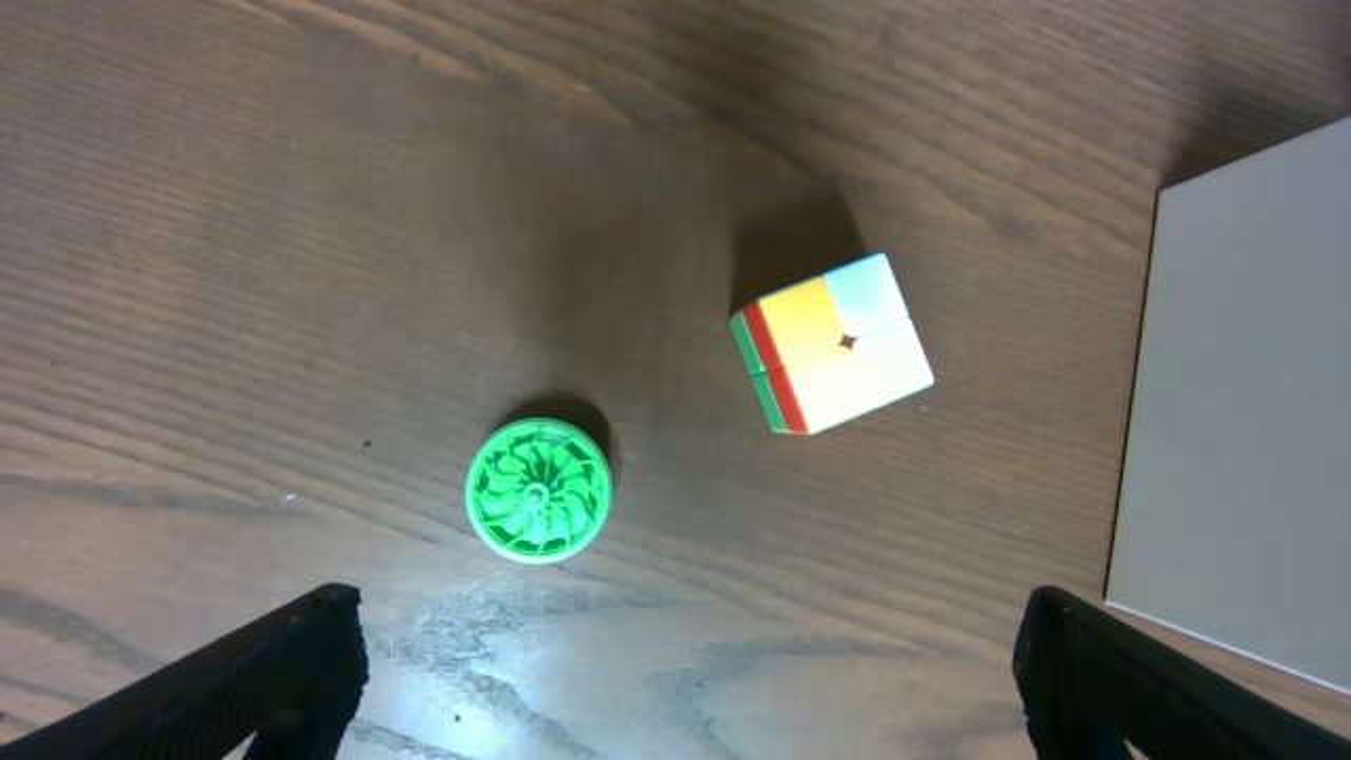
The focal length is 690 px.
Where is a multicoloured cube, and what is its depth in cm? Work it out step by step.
Location: (828, 340)
Endpoints: (804, 281), (857, 414)
Apparent size = √((857 − 804)² + (414 − 281)²) = 143 px
True size ≈ 4.9 cm
Distance = focal length × true size ÷ apparent size = 690 × 4.9 ÷ 143 = 23.6 cm
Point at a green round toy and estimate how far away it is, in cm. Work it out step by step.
Location: (537, 486)
Endpoints: (467, 490), (611, 490)
Apparent size = 611 − 467 = 144 px
True size ≈ 5.0 cm
Distance = focal length × true size ÷ apparent size = 690 × 5.0 ÷ 144 = 24.0 cm
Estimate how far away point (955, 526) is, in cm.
28.8
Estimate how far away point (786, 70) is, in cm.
28.9
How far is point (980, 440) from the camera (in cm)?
29.2
